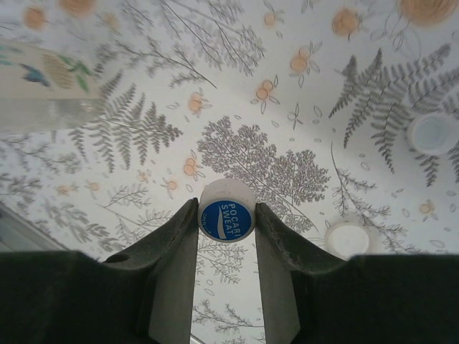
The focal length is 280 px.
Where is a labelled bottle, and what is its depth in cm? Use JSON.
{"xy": [43, 86], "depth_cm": 20.5}
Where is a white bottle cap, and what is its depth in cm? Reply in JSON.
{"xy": [226, 215], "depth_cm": 13.7}
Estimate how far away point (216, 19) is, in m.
0.23
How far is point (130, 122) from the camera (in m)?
0.27
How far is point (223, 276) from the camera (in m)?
0.28
